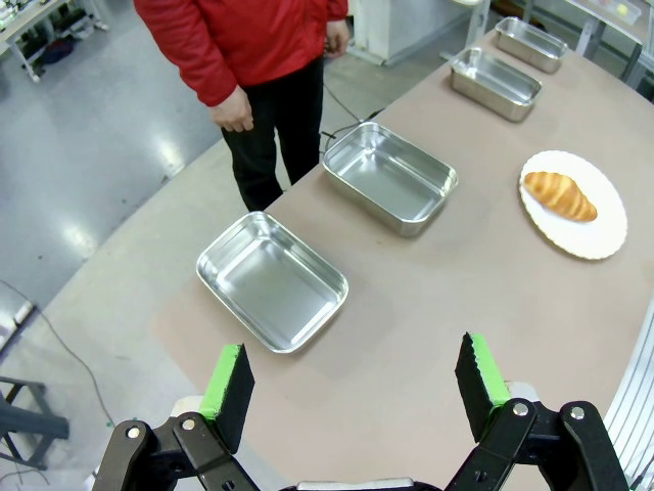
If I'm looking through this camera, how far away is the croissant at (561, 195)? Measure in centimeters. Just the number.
50.6

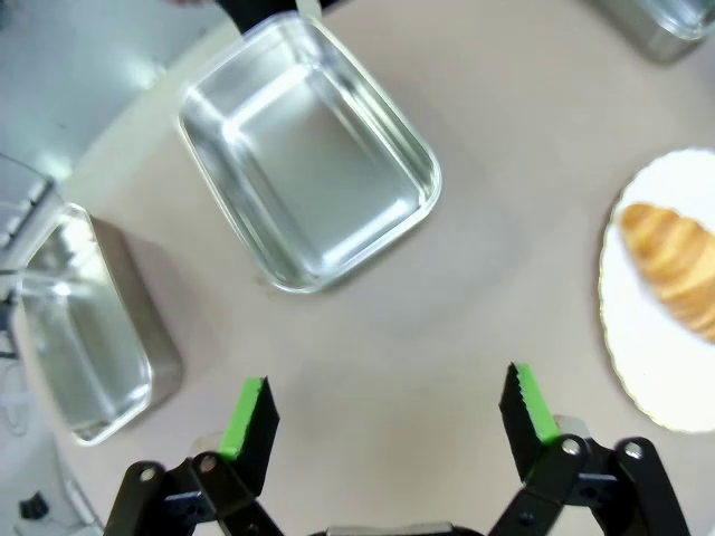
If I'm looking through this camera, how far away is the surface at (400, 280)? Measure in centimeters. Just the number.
28.7

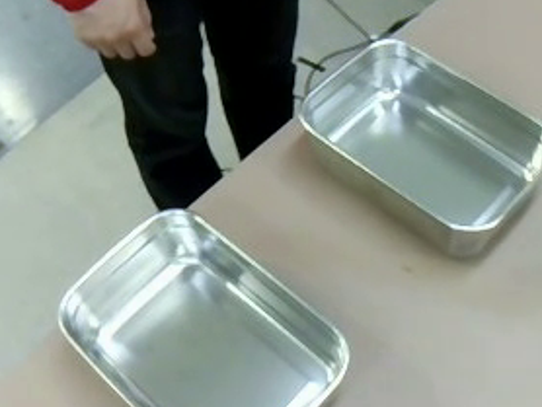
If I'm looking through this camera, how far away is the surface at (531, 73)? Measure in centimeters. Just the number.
63.3

